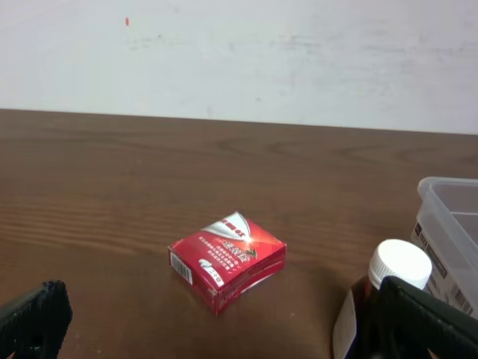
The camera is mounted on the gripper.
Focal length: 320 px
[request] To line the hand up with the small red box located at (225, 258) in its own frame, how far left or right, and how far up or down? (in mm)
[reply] right by 9 mm, down by 111 mm
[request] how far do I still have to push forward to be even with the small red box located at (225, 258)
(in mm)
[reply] 150 mm
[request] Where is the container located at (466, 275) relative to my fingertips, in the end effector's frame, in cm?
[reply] right by 17.7 cm, down by 8.7 cm, forward by 10.3 cm
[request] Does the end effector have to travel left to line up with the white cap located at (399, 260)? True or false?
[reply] false
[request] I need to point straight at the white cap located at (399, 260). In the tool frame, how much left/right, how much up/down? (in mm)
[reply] right by 106 mm, down by 50 mm
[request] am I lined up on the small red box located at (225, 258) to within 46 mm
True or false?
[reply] false
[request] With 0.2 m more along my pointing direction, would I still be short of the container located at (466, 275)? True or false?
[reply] false
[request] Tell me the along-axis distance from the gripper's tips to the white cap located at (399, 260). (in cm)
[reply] 7.4 cm
